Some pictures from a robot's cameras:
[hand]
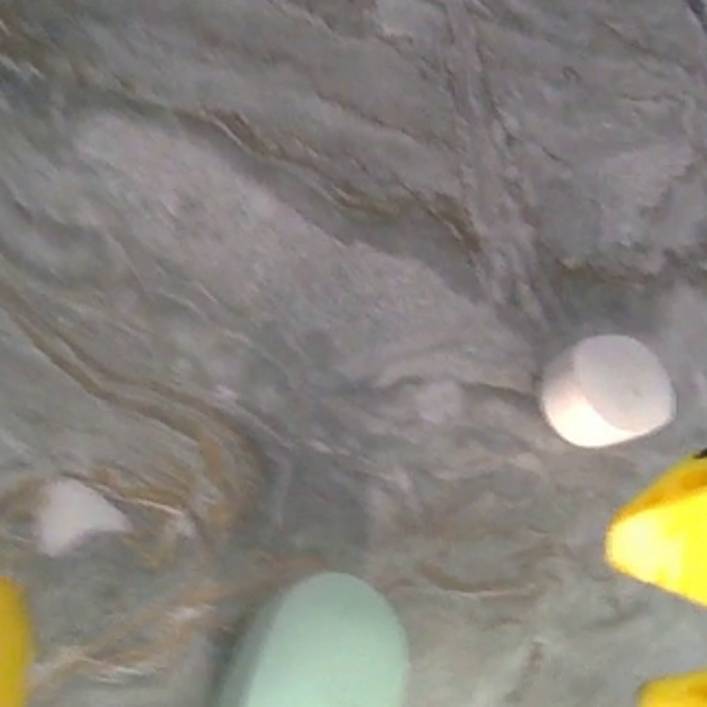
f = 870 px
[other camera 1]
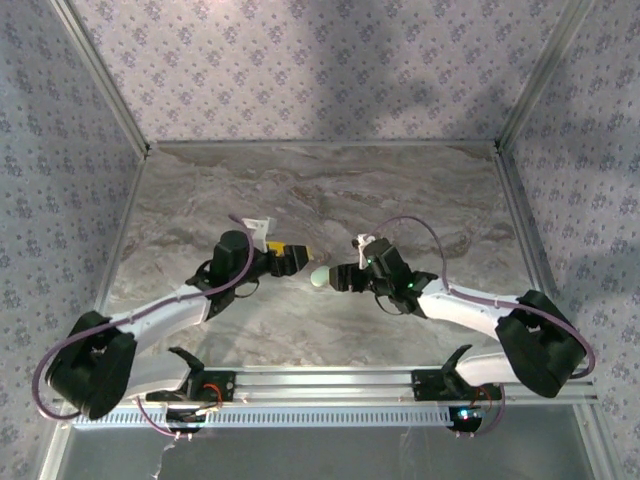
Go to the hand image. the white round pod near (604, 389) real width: 4.1 cm
